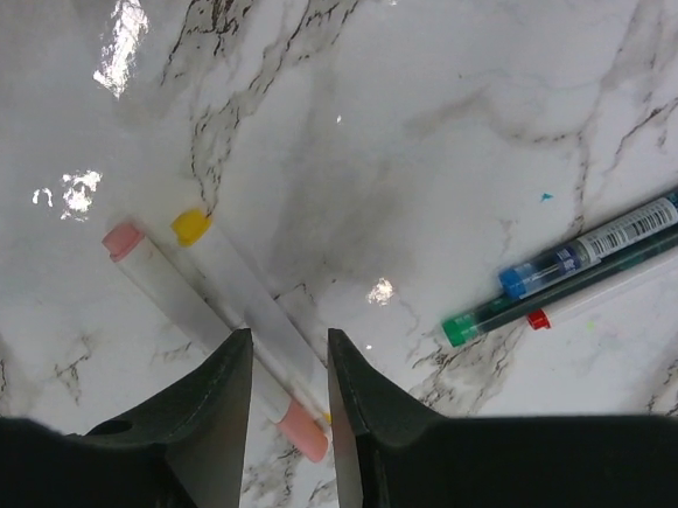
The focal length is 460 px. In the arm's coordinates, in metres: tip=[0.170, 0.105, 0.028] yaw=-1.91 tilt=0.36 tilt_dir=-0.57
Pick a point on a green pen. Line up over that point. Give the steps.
Green pen: at (503, 310)
Going straight down, the gripper lands at: (286, 307)
Gap right in the picture: about 0.078 m
Gap up in the picture: about -0.001 m
Picture right, in the arm's axes = (cos(yaw), sin(yaw)) = (cos(-1.91), sin(-1.91)) = (-0.333, -0.943)
Picture up, in the arm's axes = (-sin(yaw), cos(yaw)) = (0.943, -0.333)
Move = gap right * picture right + gap up * picture up = 0.078 * (-0.333, -0.943) + (-0.001) * (0.943, -0.333) = (-0.027, -0.073) m
Target = tip + move = (0.170, 0.105) + (-0.027, -0.073) = (0.143, 0.032) m
Distance to move = sqrt((-0.027)^2 + (-0.073)^2) = 0.078 m
Already lined up (within 0.02 m)? 0.078 >= 0.02, so no
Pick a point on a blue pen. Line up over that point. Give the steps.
Blue pen: at (573, 257)
Going straight down, the gripper lands at: (286, 307)
Gap right in the picture: about 0.098 m
Gap up in the picture: about 0.020 m
Picture right, in the arm's axes = (cos(yaw), sin(yaw)) = (cos(-1.91), sin(-1.91)) = (-0.333, -0.943)
Picture up, in the arm's axes = (-sin(yaw), cos(yaw)) = (0.943, -0.333)
Move = gap right * picture right + gap up * picture up = 0.098 * (-0.333, -0.943) + 0.020 * (0.943, -0.333) = (-0.014, -0.099) m
Target = tip + move = (0.170, 0.105) + (-0.014, -0.099) = (0.156, 0.006) m
Distance to move = sqrt((-0.014)^2 + (-0.099)^2) = 0.100 m
Already lined up (within 0.02 m)? 0.100 >= 0.02, so no
